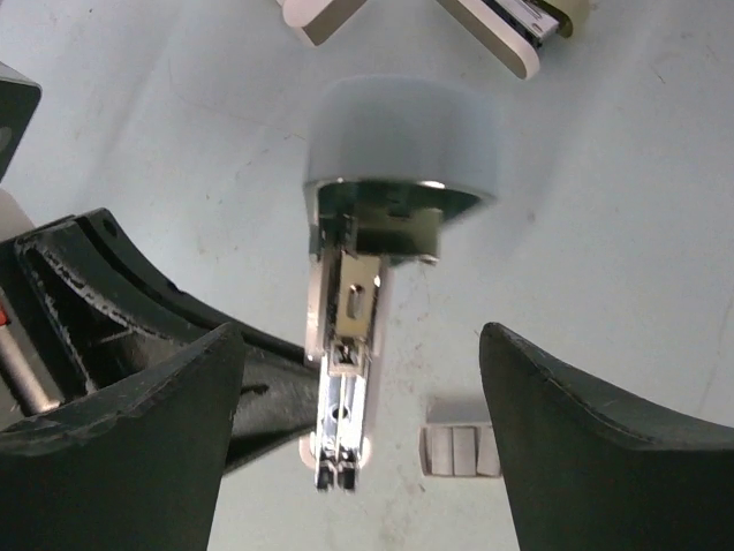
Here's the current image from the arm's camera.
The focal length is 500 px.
Is the surface at column 313, row 34 more remote from the camera than the surface at column 144, row 152? Write 1 for yes and 0 for no.
0
distance the surface at column 190, row 67 and the surface at column 527, row 304
Give it in cm.
32 cm
Let me know the depth of the surface at column 68, row 114. Give it in cm.
43 cm
In this image, is the surface at column 522, row 430 over 25 cm away from the camera? Write 1 for yes and 0 for no.
0
Which is farther away in this picture, the surface at column 527, row 304 or the surface at column 190, row 67?
the surface at column 190, row 67
Find the depth of the surface at column 78, row 226. Give it in cm.
16 cm
How much is the distance from the surface at column 313, row 34 to the surface at column 78, row 226 (cm)?
25 cm
